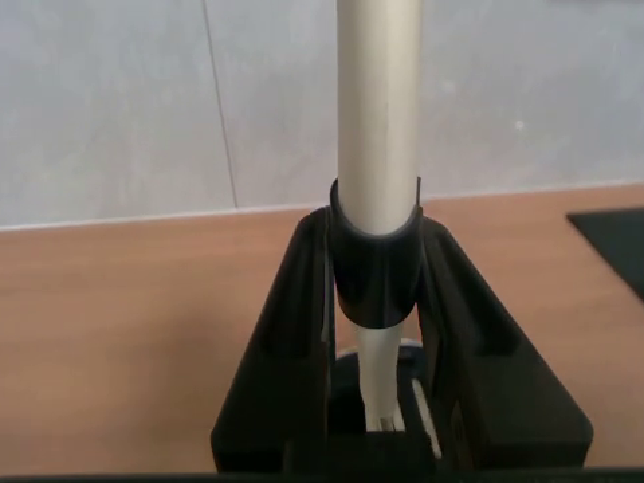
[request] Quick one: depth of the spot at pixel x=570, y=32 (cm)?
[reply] 56.8 cm
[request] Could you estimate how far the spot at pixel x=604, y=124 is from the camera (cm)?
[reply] 67.4 cm
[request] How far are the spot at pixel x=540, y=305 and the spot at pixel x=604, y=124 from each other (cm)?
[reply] 35.5 cm
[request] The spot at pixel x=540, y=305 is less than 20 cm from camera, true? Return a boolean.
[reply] False
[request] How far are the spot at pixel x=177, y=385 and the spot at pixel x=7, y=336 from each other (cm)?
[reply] 20.3 cm
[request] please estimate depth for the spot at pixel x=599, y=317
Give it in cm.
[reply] 50.0 cm
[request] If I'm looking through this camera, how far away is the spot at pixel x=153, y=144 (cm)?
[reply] 59.9 cm
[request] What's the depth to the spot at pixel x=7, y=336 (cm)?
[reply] 47.6 cm
